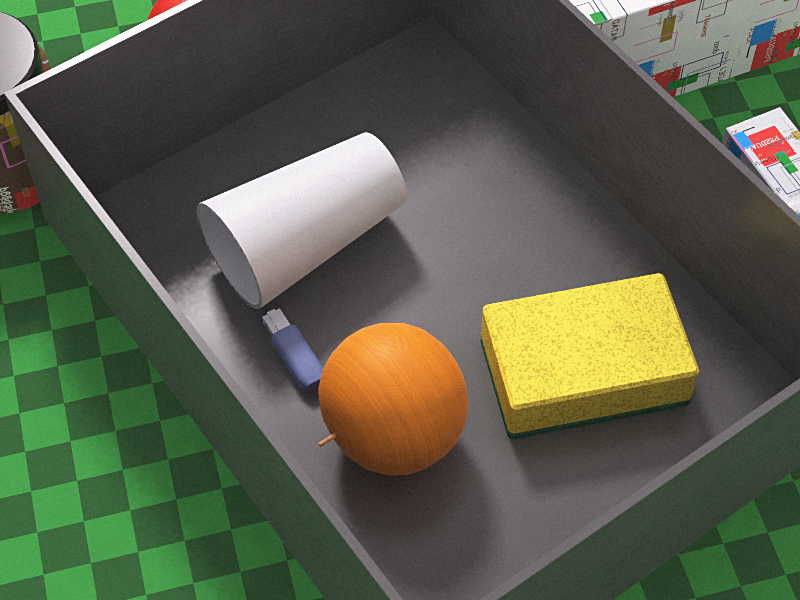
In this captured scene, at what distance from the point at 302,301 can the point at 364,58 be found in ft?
0.645

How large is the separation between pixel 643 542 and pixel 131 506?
28.2cm

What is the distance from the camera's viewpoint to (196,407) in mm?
873

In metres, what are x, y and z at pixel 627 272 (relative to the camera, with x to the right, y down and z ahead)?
(0.138, -0.017, 0.953)

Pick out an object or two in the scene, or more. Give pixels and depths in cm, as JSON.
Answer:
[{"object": "plug", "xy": [293, 351], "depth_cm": 90.9}]

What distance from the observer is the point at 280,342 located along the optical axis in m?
0.912

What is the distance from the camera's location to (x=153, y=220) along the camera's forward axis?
3.202 ft

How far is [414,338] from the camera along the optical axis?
83.6 cm

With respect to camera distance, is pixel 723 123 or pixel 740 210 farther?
pixel 723 123

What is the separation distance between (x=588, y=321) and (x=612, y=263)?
7.9 cm

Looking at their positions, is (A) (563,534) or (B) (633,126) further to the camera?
(B) (633,126)

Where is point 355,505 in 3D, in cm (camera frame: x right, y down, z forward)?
(-2.5, 11.3, 86.8)

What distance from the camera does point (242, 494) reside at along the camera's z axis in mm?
876

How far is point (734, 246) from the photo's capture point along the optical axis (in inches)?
35.11

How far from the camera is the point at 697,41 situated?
0.993 metres

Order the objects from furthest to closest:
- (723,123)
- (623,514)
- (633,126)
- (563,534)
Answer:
1. (723,123)
2. (633,126)
3. (563,534)
4. (623,514)

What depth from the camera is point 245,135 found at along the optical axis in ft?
3.324

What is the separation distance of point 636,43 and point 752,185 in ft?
0.535
